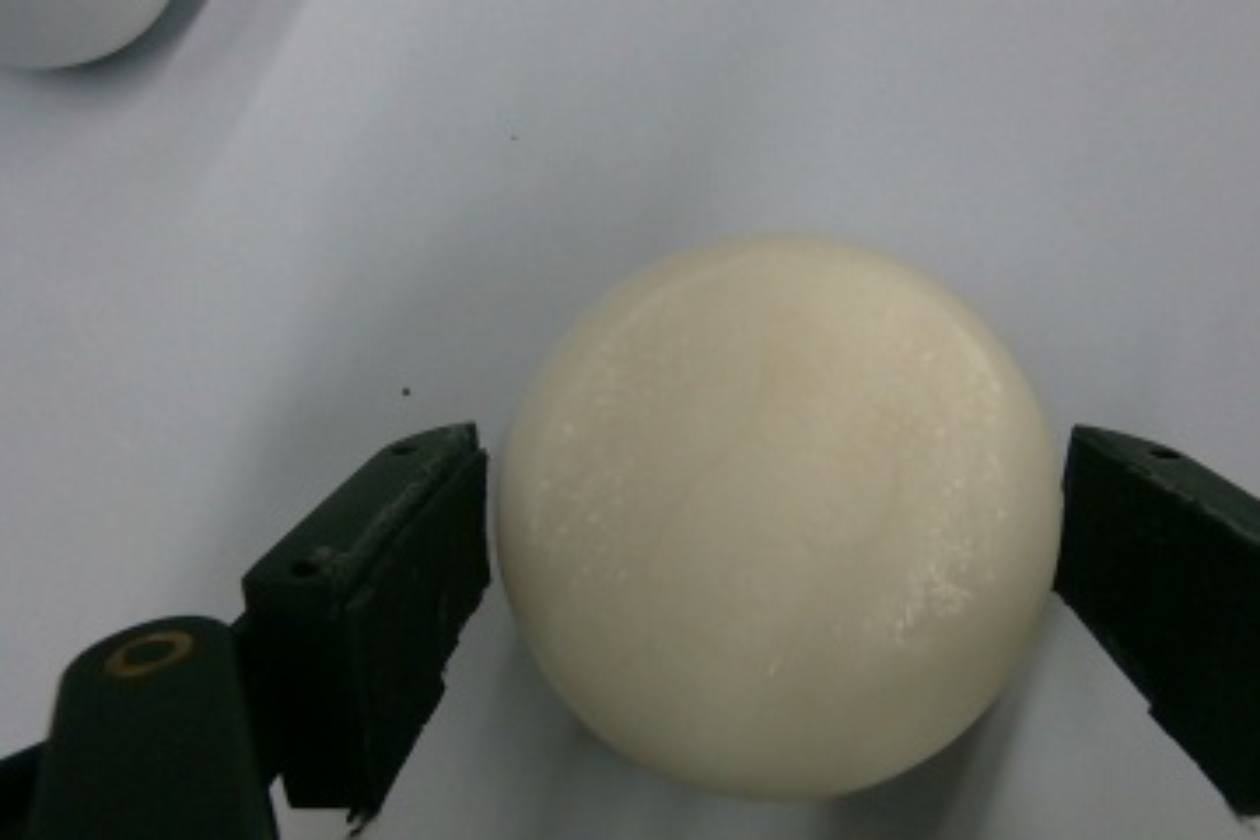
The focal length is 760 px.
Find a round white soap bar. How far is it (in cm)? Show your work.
Position in the image: (778, 498)
Opposite edges: (498, 518), (1058, 518)
Size in the image = 1058 - 498 = 560 px
True size ~ 5.5 cm
Depth = focal length * true size / size in the image = 760 * 5.5 / 560 = 7.5 cm
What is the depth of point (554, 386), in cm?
8.7
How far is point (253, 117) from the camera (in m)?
0.132
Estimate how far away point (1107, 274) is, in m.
0.119
